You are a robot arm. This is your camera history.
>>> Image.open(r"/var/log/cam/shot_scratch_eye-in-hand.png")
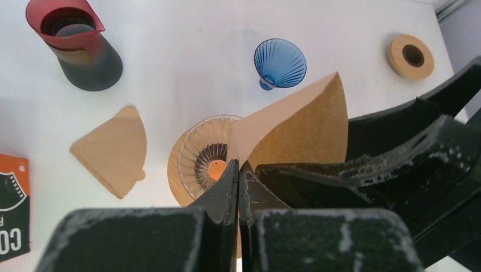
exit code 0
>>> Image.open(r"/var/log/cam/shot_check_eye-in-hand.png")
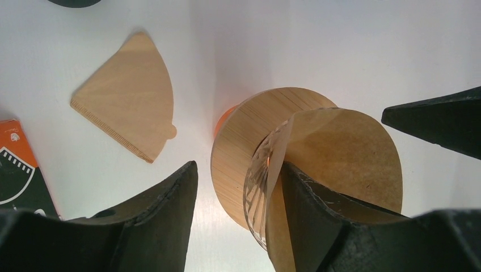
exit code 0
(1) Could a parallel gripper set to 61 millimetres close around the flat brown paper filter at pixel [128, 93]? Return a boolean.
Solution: false
